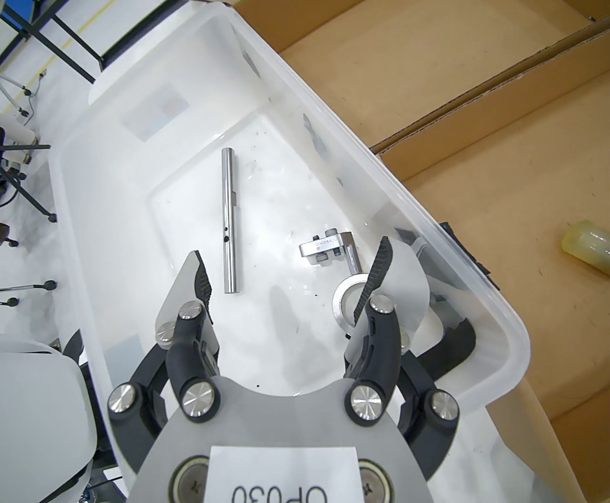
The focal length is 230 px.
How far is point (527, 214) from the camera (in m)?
0.158
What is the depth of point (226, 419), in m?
0.057
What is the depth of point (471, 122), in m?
0.150
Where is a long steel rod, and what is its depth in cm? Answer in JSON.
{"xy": [230, 220], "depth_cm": 23.0}
